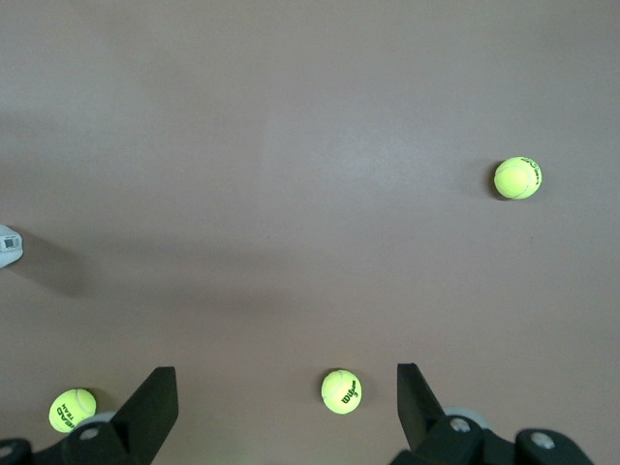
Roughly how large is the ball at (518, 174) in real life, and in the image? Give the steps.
Physical span ≈ 6.5 cm
Edge pixels: (518, 157), (518, 199)
Span in pixels = 199 - 157 = 42 px
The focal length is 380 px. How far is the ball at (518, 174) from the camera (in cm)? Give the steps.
Distance = focal length * physical span / span in pixels = 380 * 6.5 / 42 = 58.8 cm
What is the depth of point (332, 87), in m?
0.614
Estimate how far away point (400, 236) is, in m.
0.640
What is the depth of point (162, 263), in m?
0.649
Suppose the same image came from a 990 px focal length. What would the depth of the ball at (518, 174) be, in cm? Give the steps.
Distance = focal length * physical span / span in pixels = 990 * 6.5 / 42 = 153.2 cm
